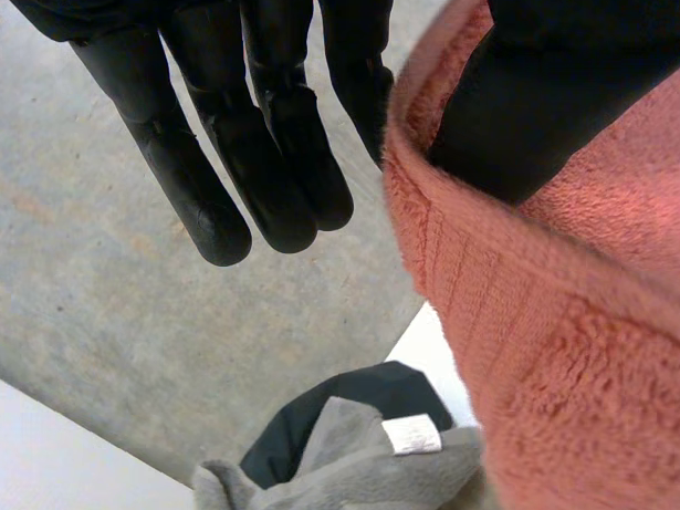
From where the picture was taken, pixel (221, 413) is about 70 centimetres away.
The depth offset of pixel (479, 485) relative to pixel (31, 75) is -20 centimetres.
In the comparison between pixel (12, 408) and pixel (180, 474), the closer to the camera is pixel (12, 408).
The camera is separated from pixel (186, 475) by 68 centimetres.
